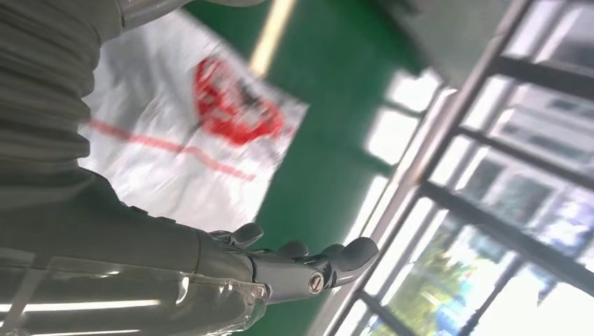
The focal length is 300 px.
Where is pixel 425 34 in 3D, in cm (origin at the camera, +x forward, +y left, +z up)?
(44.7, -19.3, 20.4)

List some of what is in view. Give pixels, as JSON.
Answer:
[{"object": "package", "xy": [189, 140]}]

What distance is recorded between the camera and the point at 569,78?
2526 mm

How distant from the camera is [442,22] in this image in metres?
0.457

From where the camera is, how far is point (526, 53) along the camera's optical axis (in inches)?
106.76

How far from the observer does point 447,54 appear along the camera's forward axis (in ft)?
1.742

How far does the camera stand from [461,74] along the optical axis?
0.623 meters

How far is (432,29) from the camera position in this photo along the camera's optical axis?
451mm

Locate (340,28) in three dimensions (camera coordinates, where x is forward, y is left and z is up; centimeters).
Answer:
(37.9, -5.7, 18.1)

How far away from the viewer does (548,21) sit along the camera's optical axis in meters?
2.659

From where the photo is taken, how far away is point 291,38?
1.125 ft
